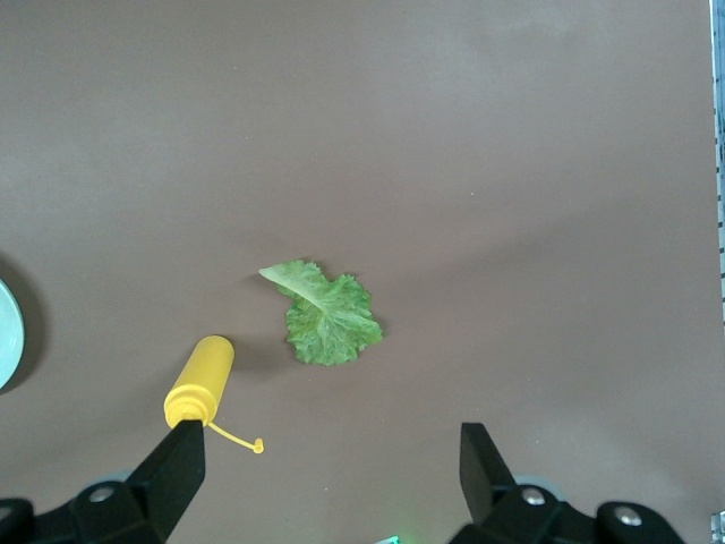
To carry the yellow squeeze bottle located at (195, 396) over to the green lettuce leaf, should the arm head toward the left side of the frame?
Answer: no
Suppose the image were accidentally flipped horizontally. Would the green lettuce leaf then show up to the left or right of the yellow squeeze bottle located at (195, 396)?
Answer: left
